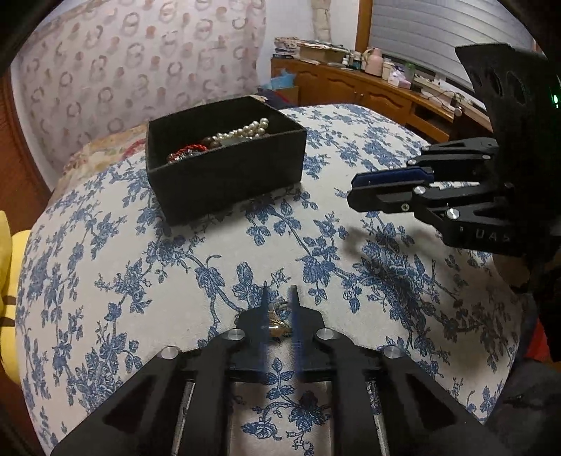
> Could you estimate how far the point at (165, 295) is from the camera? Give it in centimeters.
about 12.9 cm
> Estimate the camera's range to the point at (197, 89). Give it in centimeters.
about 151.4 cm
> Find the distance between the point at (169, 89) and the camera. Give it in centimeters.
about 136.5 cm
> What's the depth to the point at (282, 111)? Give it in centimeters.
about 32.5 cm
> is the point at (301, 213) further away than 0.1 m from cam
yes
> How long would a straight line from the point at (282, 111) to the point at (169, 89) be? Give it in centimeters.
about 179.3 cm
